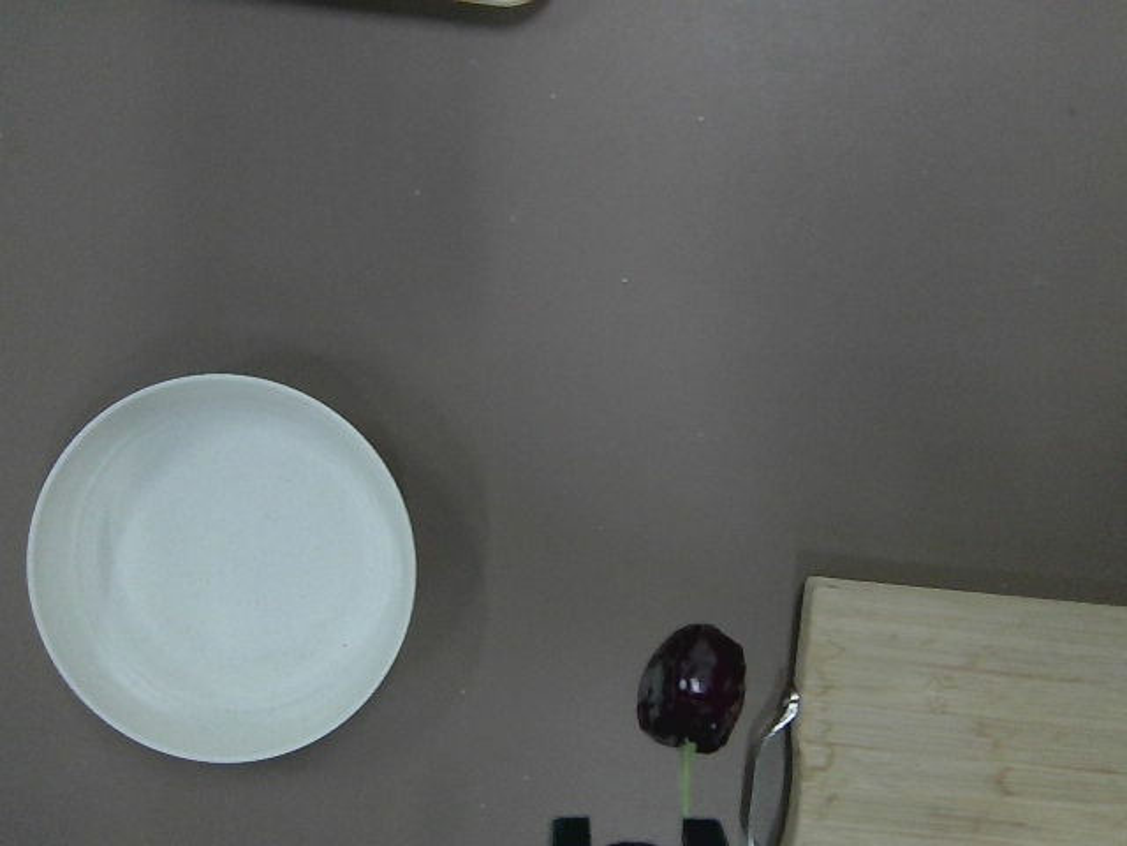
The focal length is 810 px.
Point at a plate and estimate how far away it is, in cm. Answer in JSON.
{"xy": [220, 547], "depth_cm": 43.8}
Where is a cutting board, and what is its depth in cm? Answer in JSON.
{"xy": [964, 714], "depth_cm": 43.2}
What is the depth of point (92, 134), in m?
0.436
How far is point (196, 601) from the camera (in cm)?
43.9
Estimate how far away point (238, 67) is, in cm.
43.5
